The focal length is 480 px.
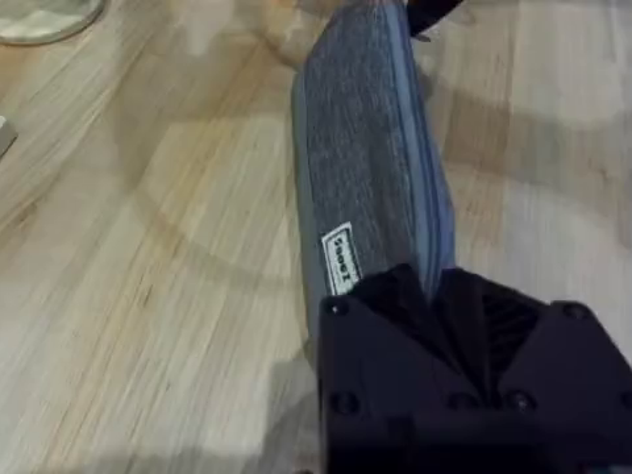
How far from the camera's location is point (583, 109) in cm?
38.4

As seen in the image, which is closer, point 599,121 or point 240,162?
point 240,162

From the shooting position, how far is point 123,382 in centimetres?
23.6

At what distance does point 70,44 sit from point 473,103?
29.8cm

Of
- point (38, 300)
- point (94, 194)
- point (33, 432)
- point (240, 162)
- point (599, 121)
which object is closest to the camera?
point (33, 432)

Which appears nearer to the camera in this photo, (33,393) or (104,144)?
(33,393)

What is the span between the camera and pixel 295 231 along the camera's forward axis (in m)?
0.29

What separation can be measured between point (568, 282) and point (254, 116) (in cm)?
23.1

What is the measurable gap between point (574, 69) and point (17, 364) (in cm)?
45.2

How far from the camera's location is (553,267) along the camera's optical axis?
0.31m

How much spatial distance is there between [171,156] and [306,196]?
0.09 meters

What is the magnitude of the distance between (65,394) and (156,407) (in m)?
0.04

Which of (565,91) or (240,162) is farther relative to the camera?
(565,91)

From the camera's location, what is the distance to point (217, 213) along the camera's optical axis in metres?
0.29

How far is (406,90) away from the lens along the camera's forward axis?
22.5cm

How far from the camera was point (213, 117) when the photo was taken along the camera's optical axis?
1.066 ft

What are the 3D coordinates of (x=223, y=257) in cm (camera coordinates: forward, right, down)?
(27.6, -5.4, 1.2)

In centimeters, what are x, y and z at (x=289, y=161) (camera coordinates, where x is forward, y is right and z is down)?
(31.7, -1.8, -5.0)

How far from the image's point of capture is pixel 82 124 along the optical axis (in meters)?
0.31

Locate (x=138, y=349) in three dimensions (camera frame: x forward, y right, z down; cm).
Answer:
(24.4, -9.1, 5.8)

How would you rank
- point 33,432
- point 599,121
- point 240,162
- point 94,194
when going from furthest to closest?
1. point 599,121
2. point 240,162
3. point 94,194
4. point 33,432

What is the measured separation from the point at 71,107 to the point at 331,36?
0.17 m

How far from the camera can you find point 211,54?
1.161 feet
